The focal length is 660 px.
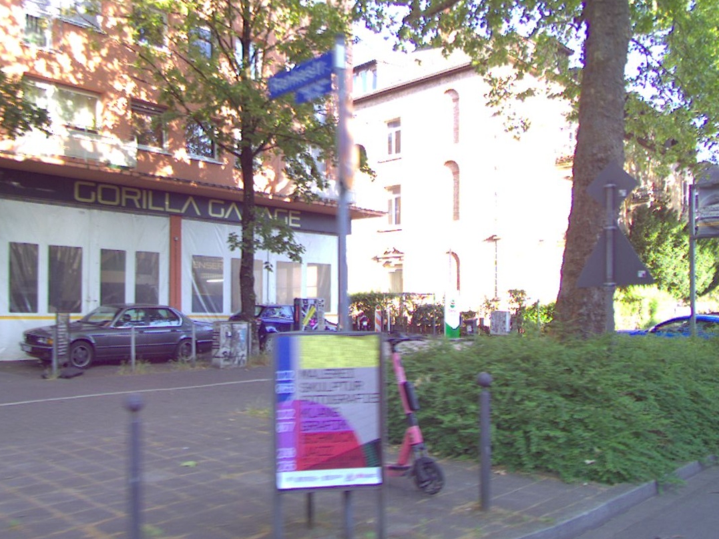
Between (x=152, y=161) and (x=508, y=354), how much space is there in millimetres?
13096

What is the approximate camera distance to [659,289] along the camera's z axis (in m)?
37.0

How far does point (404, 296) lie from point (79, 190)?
18.7 meters

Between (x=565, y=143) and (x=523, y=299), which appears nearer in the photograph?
(x=523, y=299)

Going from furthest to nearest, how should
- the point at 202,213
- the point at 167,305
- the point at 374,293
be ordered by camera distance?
the point at 374,293 > the point at 202,213 > the point at 167,305

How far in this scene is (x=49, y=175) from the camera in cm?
1563

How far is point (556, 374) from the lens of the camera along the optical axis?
23.4ft

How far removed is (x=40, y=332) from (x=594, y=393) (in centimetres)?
1130

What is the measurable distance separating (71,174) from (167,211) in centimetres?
310

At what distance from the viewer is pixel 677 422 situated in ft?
23.2

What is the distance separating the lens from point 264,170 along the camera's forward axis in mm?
21155

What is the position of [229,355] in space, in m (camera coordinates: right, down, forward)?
(-2.94, 1.87, 14.77)

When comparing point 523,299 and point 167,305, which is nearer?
point 167,305

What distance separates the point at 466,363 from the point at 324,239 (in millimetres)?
16297

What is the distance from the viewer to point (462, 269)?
112 ft

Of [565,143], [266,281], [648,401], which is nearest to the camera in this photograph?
[648,401]

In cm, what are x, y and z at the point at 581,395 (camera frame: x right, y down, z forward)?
(212, 118, 680)

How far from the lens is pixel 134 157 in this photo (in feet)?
54.0

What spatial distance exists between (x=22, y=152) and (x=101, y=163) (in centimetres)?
208

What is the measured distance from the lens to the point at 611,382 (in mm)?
6854

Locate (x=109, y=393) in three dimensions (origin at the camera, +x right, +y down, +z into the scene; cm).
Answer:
(-396, 189, 1001)

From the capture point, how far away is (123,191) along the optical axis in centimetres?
1728
